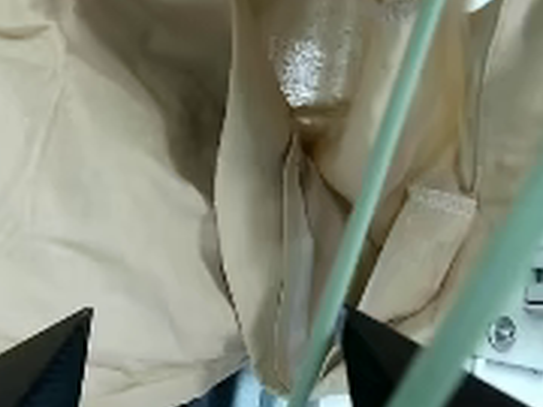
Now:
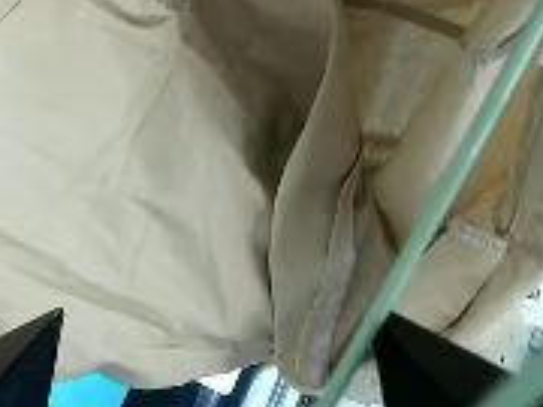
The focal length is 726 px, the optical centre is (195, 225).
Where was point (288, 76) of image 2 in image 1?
[199, 62]
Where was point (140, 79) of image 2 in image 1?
[31, 106]
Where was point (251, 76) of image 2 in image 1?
[158, 72]
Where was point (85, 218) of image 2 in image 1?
[5, 273]
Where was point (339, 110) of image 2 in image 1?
[262, 87]
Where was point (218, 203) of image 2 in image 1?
[150, 221]
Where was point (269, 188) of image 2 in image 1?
[206, 191]
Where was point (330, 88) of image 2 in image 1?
[246, 67]
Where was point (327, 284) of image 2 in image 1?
[289, 278]
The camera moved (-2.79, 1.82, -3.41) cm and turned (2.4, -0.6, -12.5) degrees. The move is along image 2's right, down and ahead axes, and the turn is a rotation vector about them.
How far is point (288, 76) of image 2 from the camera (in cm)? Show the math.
Same point in image 1: (199, 62)
Lens distortion: small
Corrected for the turn = (199, 62) rotated by (-2.4, 0.6, 12.5) degrees = (238, 99)
Disparity in x = 238 - 288 = -50 px
Pixels from centre = 238 - 195 = 43 px
Depth = (focal length * move right - pixels from centre * move ahead) / disparity = (726 * (-2.79) - 43 * (-3.41)) / (-50) = (-2025.54 - (-146.63)) / (-50) = -1878.91 / (-50) = 37.6 cm
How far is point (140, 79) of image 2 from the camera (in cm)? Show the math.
Same point in image 1: (31, 106)
Lens distortion: small
Corrected for the turn = (31, 106) rotated by (-2.4, 0.6, 12.5) degrees = (66, 106)
Disparity in x = 66 - 140 = -74 px
Pixels from centre = 66 - 195 = -129 px
Depth = (focal length * move right - pixels from centre * move ahead) / disparity = (726 * (-2.79) - (-129) * (-3.41)) / (-74) = (-2025.54 - 439.89) / (-74) = -2465.43 / (-74) = 33.3 cm
